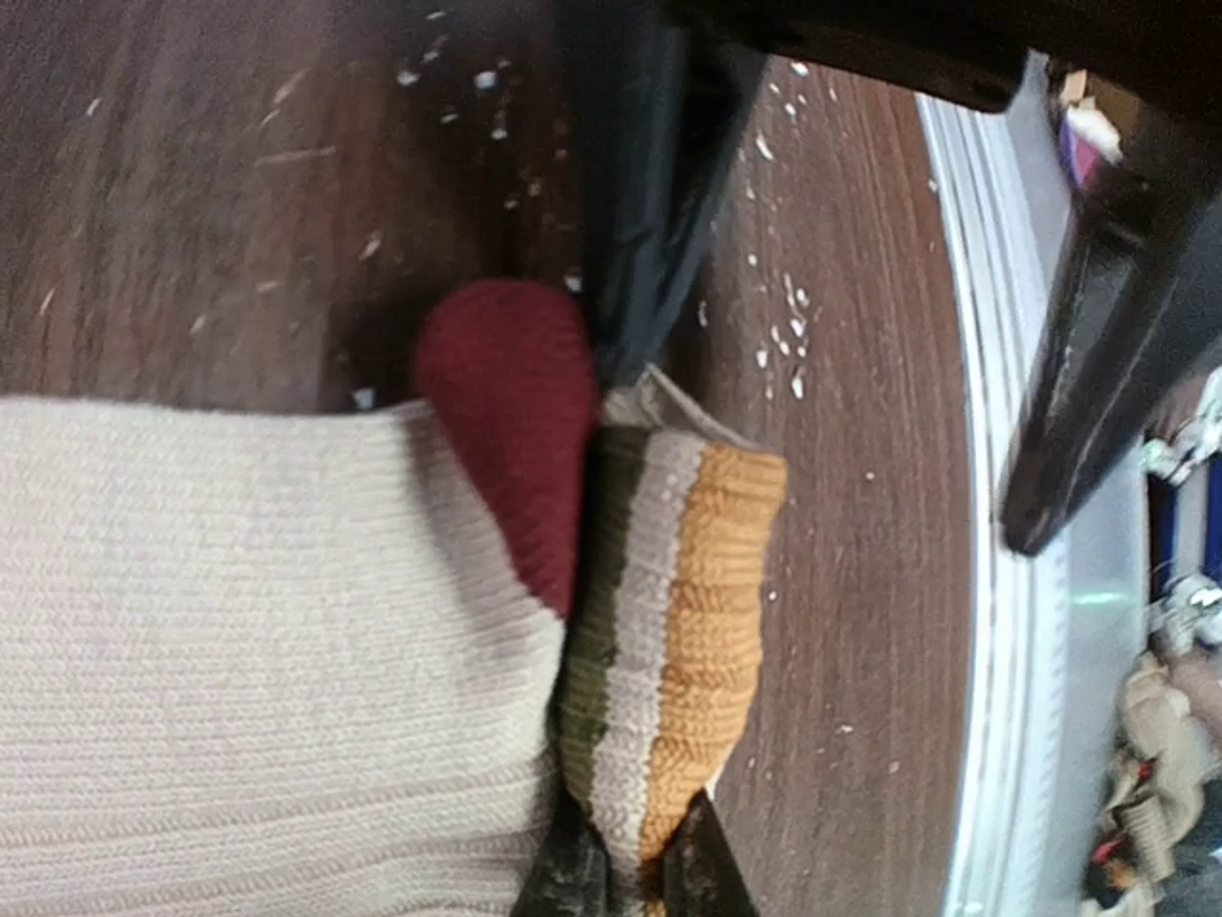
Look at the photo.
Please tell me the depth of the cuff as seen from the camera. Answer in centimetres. 7.5
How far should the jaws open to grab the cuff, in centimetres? 2.4
